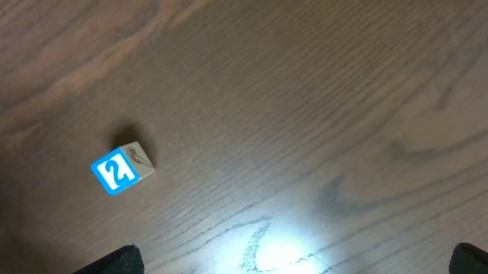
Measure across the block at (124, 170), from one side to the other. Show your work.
True span ≈ 3.0 cm
Edges: (112, 151), (133, 185)
Span in pixels = √((133 - 112)² + (185 - 151)²) = 40 px
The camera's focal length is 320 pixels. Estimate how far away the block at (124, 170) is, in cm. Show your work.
Depth = focal length · true span / span in pixels = 320 · 3.0 / 40 = 24.0 cm
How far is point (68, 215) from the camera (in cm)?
28.3
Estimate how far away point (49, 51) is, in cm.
25.7
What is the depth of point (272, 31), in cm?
25.6
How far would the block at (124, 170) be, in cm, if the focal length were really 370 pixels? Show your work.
Depth = focal length · true span / span in pixels = 370 · 3.0 / 40 = 27.8 cm
